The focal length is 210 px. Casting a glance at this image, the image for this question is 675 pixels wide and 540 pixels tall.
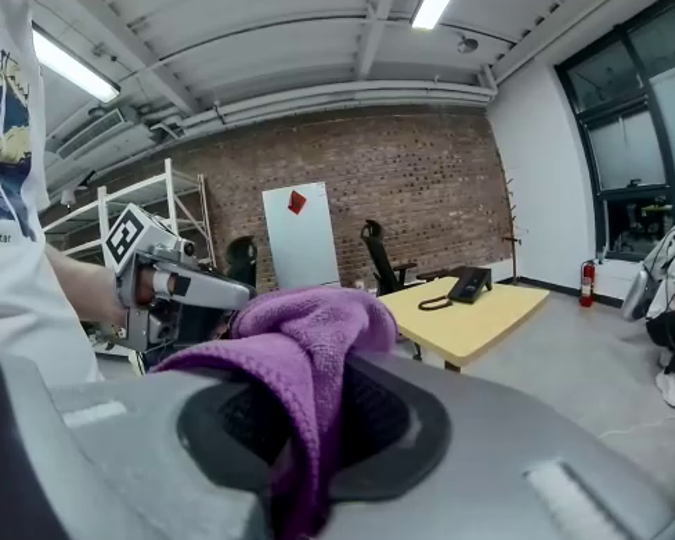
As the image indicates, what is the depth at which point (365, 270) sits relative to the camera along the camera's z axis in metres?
2.27

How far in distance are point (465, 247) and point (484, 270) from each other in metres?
1.80

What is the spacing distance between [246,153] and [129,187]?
1.23 meters

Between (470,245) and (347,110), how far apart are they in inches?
84.30

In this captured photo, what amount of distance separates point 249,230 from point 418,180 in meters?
1.94

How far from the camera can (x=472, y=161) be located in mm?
2183

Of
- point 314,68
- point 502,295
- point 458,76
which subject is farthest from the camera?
point 458,76

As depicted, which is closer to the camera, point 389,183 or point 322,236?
point 322,236

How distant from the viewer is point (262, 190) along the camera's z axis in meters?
2.00

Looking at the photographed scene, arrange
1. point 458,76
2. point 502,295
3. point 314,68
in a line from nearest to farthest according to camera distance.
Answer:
point 502,295
point 314,68
point 458,76

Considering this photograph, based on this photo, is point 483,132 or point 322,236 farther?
point 483,132

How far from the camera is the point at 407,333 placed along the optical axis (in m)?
0.70

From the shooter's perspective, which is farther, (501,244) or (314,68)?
(501,244)

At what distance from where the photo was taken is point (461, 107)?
6.764 ft

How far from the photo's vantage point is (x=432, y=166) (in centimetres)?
216.0

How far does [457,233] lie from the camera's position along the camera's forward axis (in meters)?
2.30

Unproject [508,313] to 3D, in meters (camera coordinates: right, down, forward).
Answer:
(0.571, 0.157, 0.608)

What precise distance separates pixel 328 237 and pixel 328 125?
1362 mm

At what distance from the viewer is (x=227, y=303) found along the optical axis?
18.2 centimetres

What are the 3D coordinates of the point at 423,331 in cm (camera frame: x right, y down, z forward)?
(27.6, 19.9, 65.1)

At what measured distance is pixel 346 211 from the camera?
2144 mm

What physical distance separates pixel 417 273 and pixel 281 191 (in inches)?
66.86

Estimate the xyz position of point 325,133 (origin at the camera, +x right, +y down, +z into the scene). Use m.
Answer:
(-0.107, -1.457, 1.976)
